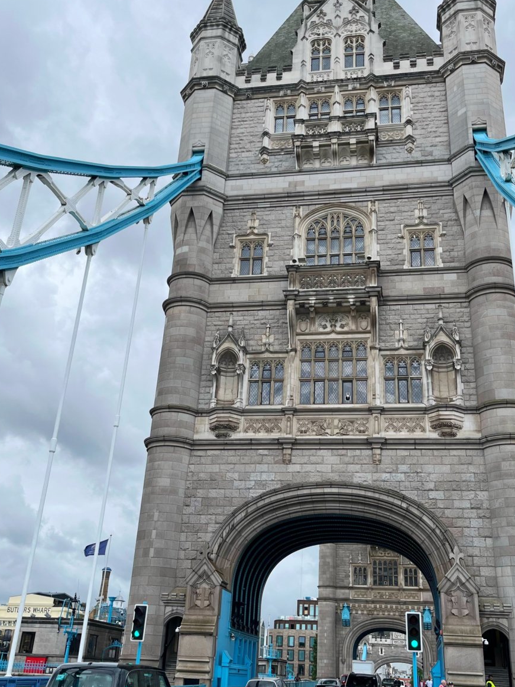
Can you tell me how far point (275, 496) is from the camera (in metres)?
25.2

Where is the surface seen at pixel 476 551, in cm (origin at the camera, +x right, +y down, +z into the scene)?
(695, 660, 2325)

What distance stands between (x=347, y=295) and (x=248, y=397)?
531 cm

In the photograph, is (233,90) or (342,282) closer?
(342,282)

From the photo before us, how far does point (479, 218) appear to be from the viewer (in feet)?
90.0

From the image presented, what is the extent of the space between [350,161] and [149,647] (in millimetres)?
20381

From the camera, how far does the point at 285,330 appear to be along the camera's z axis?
2796 cm

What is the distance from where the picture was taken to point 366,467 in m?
25.2

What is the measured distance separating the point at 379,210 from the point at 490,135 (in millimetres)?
5259

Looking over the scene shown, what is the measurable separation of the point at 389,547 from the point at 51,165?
2068cm

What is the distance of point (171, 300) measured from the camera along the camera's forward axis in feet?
94.0

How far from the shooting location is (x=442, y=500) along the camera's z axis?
2421cm

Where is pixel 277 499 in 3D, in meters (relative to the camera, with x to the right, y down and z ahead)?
(0.67, 5.32, 25.19)

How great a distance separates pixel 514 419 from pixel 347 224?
1052 cm

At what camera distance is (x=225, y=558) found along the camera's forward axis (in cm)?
2458

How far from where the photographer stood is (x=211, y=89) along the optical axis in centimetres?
3305

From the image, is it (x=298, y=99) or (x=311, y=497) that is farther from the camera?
(x=298, y=99)

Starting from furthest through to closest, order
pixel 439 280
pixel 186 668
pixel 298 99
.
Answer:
pixel 298 99
pixel 439 280
pixel 186 668

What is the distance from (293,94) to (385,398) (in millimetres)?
15390

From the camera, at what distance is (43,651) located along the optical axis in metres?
41.4

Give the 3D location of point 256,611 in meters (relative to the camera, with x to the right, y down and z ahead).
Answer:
(-0.02, 10.87, 29.98)

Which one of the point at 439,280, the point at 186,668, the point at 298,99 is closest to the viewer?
the point at 186,668

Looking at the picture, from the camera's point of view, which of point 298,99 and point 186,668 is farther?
point 298,99
